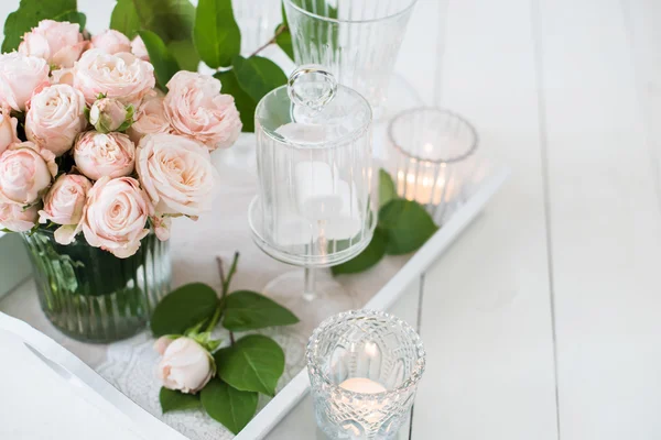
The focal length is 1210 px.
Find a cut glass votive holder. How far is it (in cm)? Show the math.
Location: (434, 158)
Edge pixels: (416, 108), (452, 212)
Span in the image = sqrt((452 - 416)**2 + (212 - 108)**2) = 110 px
Actual span ~ 10.2 cm
Depth = focal length * actual span / span in the image = 1210 * 10.2 / 110 = 112.2 cm
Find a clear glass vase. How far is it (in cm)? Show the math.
Location: (98, 286)
Edge pixels: (34, 277), (165, 294)
Span in the image = sqrt((165 - 34)**2 + (294 - 277)**2) = 132 px
Actual span ~ 10.3 cm
Depth = focal length * actual span / span in the image = 1210 * 10.3 / 132 = 94.4 cm
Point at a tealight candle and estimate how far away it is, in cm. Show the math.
Location: (362, 385)
Edge pixels: (339, 384), (385, 388)
Span in the image = sqrt((385 - 339)**2 + (388 - 384)**2) = 46 px
Actual span ~ 3.4 cm
Depth = focal length * actual span / span in the image = 1210 * 3.4 / 46 = 89.4 cm
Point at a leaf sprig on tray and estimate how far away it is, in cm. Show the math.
Location: (221, 363)
Edge pixels: (219, 260), (233, 431)
Span in the image = sqrt((233 - 219)**2 + (431 - 260)**2) = 172 px
Actual span ~ 13.4 cm
Depth = focal length * actual span / span in the image = 1210 * 13.4 / 172 = 94.3 cm
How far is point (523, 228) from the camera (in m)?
1.123
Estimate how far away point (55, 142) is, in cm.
82.9
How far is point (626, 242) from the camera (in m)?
1.117
